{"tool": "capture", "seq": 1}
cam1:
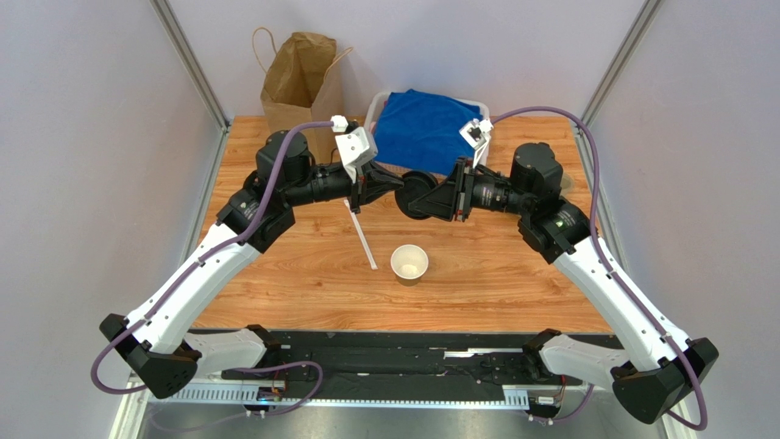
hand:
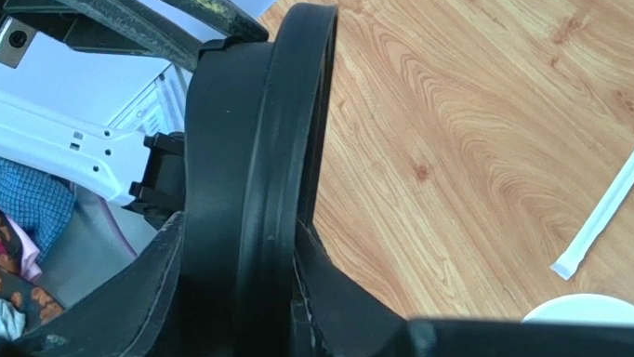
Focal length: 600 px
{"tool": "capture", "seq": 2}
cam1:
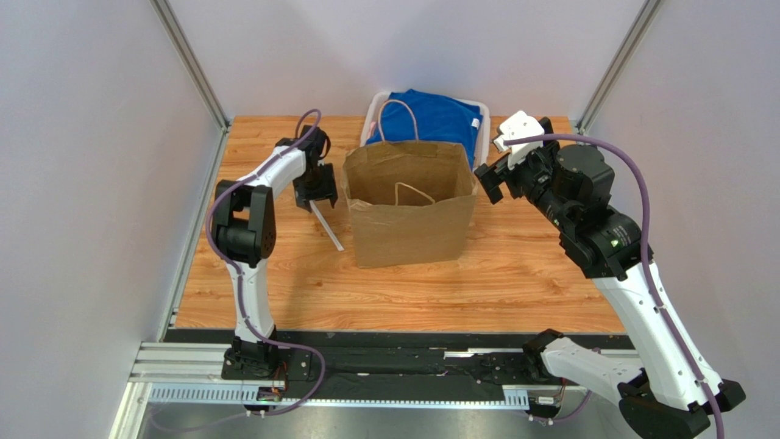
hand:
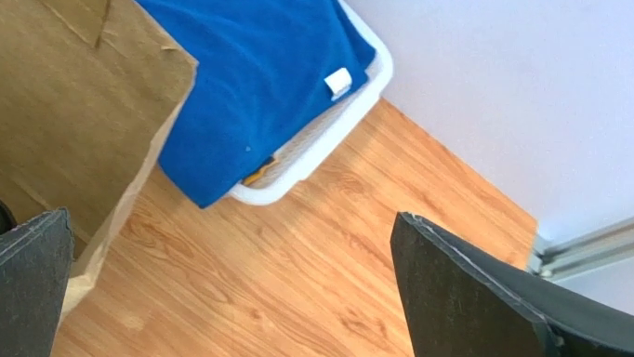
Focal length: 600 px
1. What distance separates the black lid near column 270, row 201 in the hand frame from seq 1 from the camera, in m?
0.103 meters
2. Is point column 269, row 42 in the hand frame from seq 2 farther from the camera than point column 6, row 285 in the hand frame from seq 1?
No
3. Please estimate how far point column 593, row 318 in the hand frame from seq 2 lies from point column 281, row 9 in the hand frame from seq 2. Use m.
0.523 meters
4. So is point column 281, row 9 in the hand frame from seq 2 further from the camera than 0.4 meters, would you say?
Yes
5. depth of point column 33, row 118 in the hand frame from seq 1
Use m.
0.493 meters
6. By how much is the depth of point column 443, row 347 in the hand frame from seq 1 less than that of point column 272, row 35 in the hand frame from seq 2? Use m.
0.513 meters
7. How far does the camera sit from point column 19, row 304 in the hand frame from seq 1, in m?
0.817 meters
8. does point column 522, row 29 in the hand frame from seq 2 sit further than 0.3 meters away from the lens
Yes
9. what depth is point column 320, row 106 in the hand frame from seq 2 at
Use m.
0.593 meters
